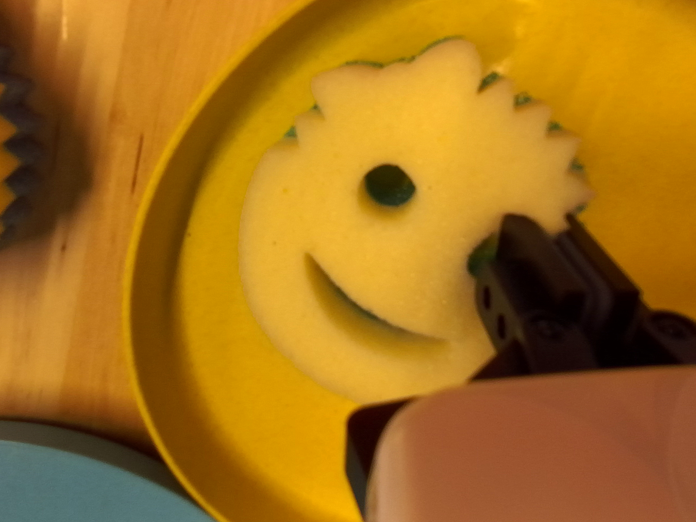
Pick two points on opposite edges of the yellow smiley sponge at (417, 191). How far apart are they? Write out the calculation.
True size ~ 10.0 cm
Opposite edges: (302, 371), (494, 74)
Size in the image = sqrt((494 - 302)**2 + (371 - 74)**2) = 354 px
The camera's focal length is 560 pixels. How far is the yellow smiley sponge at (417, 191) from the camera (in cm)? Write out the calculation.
Distance from the camera = focal length * true size / size in the image = 560 * 10.0 / 354 = 15.8 cm
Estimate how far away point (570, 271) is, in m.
0.123
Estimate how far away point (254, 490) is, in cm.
23.3
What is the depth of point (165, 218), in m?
0.181
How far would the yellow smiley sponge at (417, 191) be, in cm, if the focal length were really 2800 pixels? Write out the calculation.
Distance from the camera = focal length * true size / size in the image = 2800 * 10.0 / 354 = 79.1 cm
